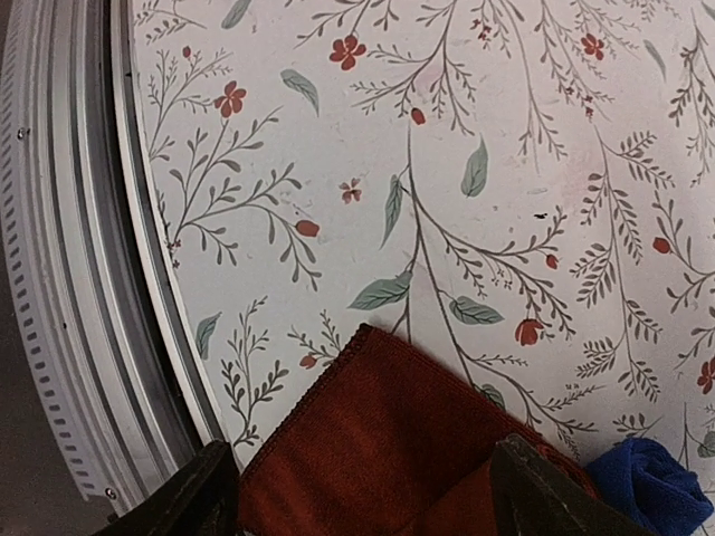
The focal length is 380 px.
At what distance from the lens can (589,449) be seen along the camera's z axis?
0.486 feet

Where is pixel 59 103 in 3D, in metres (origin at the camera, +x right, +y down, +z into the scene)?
(-0.215, -0.117, 0.197)

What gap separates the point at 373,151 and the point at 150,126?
0.128 metres

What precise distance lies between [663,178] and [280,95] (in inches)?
7.44

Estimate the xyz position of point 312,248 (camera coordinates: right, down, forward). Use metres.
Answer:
(-0.021, -0.008, 0.168)

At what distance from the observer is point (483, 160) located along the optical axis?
0.504ft

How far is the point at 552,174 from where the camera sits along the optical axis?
0.148 metres

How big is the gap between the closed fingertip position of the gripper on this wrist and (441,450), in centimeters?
7.8

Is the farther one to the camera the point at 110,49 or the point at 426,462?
the point at 110,49

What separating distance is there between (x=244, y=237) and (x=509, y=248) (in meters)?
0.120

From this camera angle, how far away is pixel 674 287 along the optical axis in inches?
5.46

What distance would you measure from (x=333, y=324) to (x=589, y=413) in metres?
0.130

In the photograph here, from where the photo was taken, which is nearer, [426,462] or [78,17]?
[426,462]

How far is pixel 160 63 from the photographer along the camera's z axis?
0.180m

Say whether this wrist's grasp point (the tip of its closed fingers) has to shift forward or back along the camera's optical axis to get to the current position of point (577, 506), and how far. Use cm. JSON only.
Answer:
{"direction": "back", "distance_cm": 3.8}

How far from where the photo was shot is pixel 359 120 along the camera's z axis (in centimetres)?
16.2

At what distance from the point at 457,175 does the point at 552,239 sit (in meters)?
0.050

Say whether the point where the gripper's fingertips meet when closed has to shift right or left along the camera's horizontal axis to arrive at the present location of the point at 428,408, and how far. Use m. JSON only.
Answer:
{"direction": "right", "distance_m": 0.029}

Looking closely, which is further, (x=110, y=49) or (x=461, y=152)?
(x=110, y=49)

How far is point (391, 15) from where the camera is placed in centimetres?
15.7

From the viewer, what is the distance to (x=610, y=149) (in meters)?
0.142

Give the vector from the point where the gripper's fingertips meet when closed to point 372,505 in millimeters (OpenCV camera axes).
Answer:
(5, 66, 69)

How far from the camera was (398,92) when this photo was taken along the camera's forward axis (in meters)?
0.158

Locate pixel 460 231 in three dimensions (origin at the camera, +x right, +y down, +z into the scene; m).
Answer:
(0.043, -0.014, 0.157)

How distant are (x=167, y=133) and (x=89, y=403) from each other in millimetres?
181
